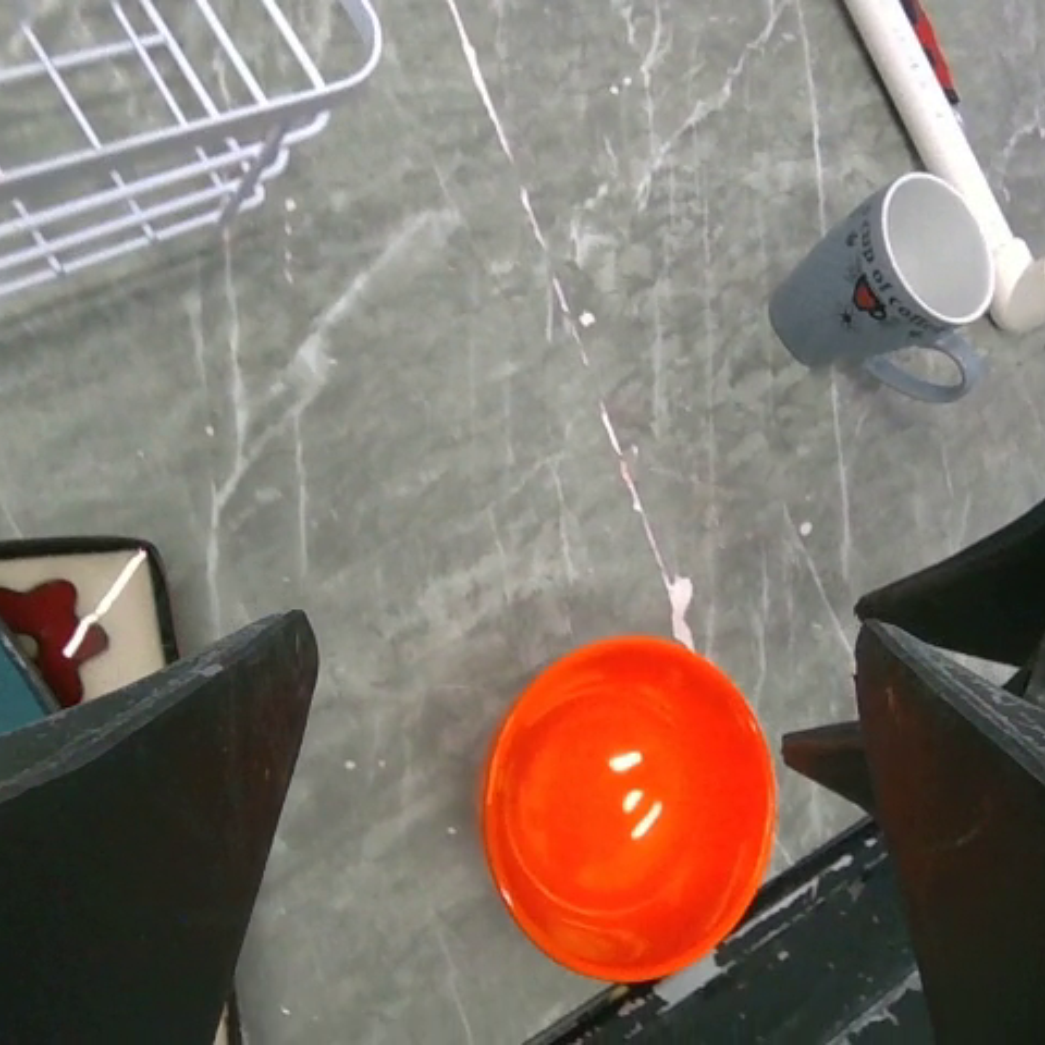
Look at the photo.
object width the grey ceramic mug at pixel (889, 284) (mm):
94
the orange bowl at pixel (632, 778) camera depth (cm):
34.5
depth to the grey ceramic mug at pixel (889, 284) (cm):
38.8
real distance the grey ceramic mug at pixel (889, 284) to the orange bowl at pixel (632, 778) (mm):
225
